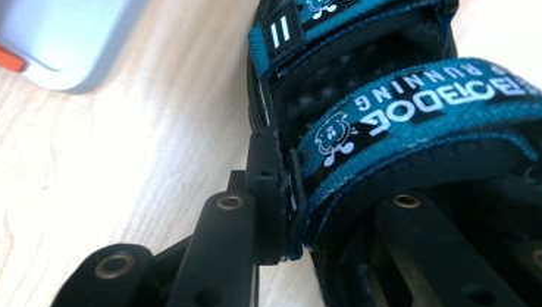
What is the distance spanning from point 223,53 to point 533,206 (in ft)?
0.453

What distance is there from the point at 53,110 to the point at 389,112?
0.575 feet

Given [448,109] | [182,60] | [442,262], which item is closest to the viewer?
[442,262]

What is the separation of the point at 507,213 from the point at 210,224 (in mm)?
69

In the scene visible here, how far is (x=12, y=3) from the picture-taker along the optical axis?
6.73 inches

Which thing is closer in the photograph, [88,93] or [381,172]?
[381,172]

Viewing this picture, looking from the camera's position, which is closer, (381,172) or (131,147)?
(381,172)

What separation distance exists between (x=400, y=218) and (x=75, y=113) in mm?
173

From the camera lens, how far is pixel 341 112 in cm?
9.1

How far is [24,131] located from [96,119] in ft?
0.142

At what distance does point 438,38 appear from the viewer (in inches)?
4.53

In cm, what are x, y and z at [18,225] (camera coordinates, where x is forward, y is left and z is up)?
(18.0, 14.1, -4.0)

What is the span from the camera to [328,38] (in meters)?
0.115

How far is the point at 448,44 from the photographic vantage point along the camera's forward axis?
0.120 metres

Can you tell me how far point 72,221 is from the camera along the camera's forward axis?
0.175 m

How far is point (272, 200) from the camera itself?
8.5cm

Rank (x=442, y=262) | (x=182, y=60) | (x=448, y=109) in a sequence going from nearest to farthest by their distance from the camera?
1. (x=442, y=262)
2. (x=448, y=109)
3. (x=182, y=60)

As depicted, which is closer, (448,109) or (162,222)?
(448,109)

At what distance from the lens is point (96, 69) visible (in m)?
0.164

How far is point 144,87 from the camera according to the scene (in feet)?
0.550

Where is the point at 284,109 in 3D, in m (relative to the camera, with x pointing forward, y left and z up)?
(0.120, -0.005, 0.016)

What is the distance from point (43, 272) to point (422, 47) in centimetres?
21.9

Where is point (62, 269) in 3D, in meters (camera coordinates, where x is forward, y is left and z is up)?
(0.177, 0.116, -0.064)
